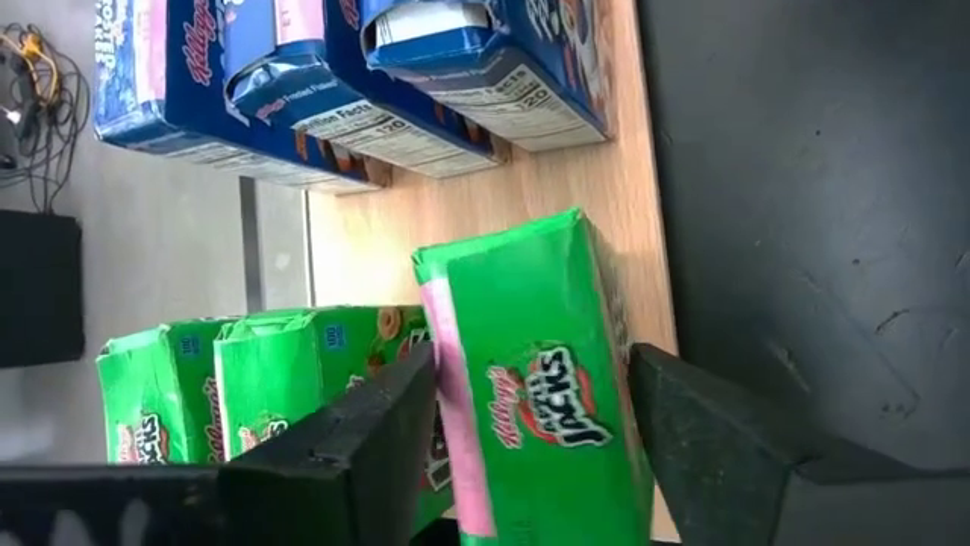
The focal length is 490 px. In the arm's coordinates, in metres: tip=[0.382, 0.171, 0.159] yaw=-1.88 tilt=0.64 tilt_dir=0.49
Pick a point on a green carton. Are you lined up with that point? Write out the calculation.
Green carton: pixel (531, 381)
Spot straight below the gripper: (534, 363)
Gap right in the picture ≈ 0.004 m
Gap up in the picture ≈ -0.003 m
Picture right, in the arm's axes = (cos(yaw), sin(yaw)) = (cos(-1.88), sin(-1.88)) = (-0.304, -0.953)
Picture up, in the arm's axes = (-sin(yaw), cos(yaw)) = (0.953, -0.304)
Move = gap right × picture right + gap up × picture up = 0.004 × (-0.304, -0.953) + (-0.003) × (0.953, -0.304) = (-0.004, -0.003) m
Goal = tip + move = (0.382, 0.171) + (-0.004, -0.003) = (0.378, 0.168) m
Length of the move = √((-0.004)² + (-0.003)²) = 0.005 m
Lined up (within 0.02 m)? 0.005 < 0.02, so yes
